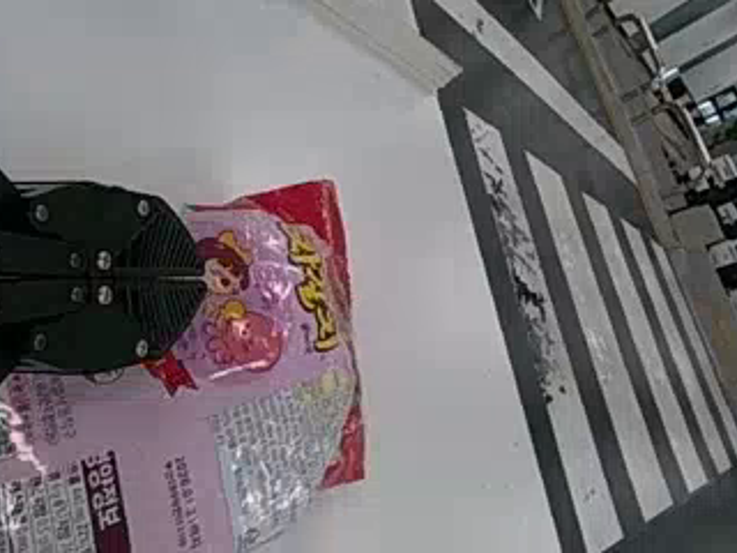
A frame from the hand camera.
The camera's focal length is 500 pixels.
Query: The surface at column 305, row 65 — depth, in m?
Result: 0.452 m.
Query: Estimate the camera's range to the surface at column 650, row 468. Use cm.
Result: 285.4 cm.
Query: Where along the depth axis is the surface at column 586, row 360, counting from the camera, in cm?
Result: 274.1 cm.
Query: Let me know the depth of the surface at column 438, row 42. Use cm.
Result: 288.6 cm.
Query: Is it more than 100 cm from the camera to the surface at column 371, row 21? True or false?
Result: False.
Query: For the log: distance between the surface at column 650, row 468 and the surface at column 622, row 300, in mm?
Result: 1270 mm.
